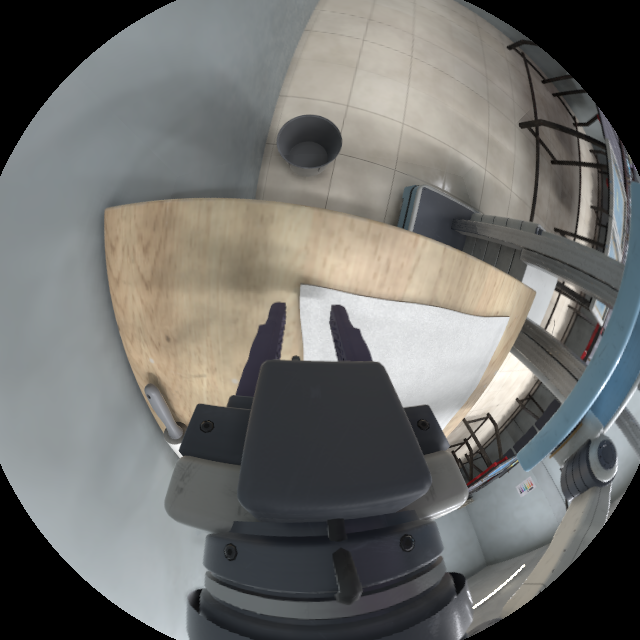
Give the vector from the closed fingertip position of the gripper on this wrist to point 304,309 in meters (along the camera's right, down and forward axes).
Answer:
(-0.006, -0.005, 0.042)

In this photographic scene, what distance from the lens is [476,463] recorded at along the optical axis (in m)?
2.913

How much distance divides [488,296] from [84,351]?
532 mm

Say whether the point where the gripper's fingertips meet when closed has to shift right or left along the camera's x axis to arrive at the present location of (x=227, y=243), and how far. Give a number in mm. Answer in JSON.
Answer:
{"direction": "left", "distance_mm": 78}

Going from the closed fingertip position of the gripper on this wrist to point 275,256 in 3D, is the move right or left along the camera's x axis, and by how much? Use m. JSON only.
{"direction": "left", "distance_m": 0.032}

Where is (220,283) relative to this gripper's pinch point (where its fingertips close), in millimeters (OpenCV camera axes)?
(-91, -31, 27)

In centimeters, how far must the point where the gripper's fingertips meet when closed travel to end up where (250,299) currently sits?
7.4

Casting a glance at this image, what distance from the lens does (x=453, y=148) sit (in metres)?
0.762

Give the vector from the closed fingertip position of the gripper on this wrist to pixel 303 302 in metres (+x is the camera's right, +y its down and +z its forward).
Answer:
(-0.007, -0.011, 0.039)

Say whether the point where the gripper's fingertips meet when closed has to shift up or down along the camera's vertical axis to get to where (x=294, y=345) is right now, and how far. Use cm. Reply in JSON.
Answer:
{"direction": "down", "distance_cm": 3.4}

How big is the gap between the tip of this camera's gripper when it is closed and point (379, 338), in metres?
0.106

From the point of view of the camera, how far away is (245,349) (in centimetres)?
23.4

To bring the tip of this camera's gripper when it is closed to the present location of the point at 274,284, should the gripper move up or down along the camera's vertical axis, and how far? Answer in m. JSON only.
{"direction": "up", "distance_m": 0.029}

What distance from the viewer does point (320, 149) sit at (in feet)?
2.580

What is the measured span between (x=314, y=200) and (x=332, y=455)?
1.070 meters

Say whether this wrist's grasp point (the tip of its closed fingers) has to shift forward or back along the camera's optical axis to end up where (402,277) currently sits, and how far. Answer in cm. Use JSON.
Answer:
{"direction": "forward", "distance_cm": 3.9}

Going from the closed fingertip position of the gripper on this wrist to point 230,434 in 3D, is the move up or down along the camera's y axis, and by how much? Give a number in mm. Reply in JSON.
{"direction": "down", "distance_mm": 38}

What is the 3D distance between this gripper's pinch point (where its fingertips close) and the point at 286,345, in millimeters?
80

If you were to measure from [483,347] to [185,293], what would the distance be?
1.364 ft

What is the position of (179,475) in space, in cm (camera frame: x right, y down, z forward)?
(-3.5, 3.9, 3.4)
